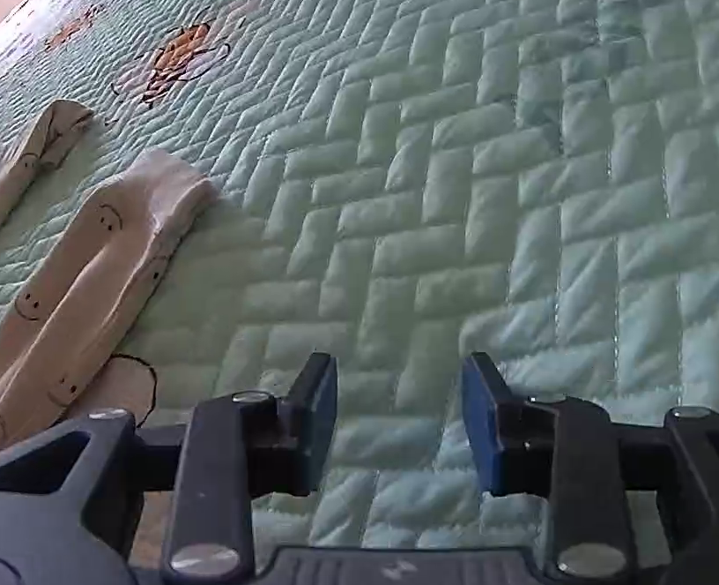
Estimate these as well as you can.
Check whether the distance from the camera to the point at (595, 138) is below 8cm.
no
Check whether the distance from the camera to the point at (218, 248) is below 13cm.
no
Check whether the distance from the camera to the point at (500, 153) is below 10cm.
no
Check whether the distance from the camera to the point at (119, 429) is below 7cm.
no
